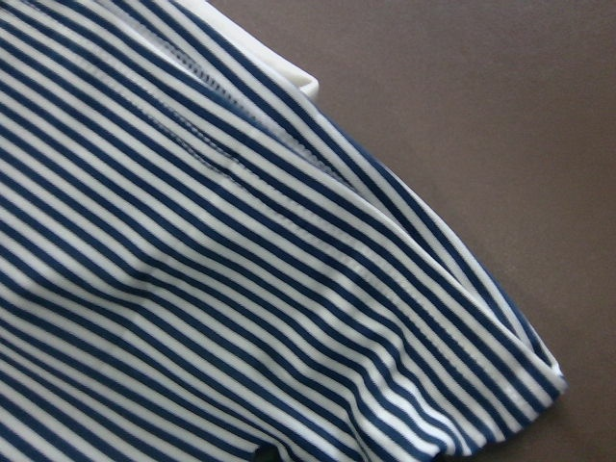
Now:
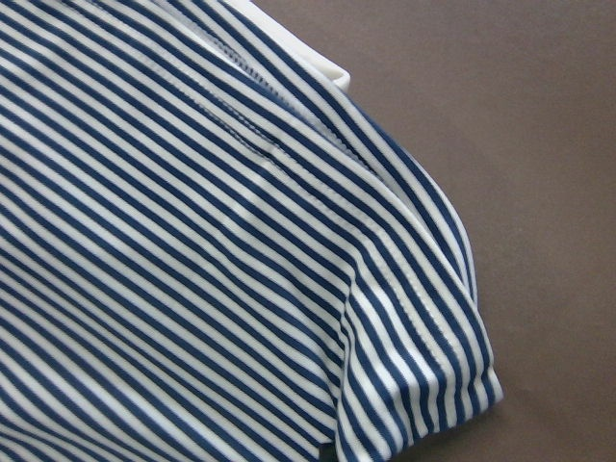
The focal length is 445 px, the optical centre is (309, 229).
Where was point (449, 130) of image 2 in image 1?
[435, 157]
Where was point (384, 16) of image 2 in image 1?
[360, 32]
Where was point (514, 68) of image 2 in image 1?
[504, 90]
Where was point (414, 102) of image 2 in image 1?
[395, 126]
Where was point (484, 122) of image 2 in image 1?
[473, 149]
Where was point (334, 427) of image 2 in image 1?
out of view
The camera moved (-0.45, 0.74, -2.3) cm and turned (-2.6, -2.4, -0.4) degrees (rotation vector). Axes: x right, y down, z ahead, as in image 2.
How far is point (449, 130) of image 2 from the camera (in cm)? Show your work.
Match in image 1: (435, 157)
Lens distortion: small
Corrected for the turn = (435, 157) rotated by (2.6, 2.4, 0.4) degrees = (457, 136)
Disparity in x = 457 - 449 = 8 px, too small to triangulate
Estimated depth: about 17.9 cm
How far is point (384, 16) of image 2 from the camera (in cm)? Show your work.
Match in image 1: (360, 32)
Lens distortion: small
Corrected for the turn = (360, 32) rotated by (2.6, 2.4, 0.4) degrees = (382, 7)
Disparity in y = 7 - 16 = -9 px, too small to triangulate
Estimated depth: about 18.3 cm
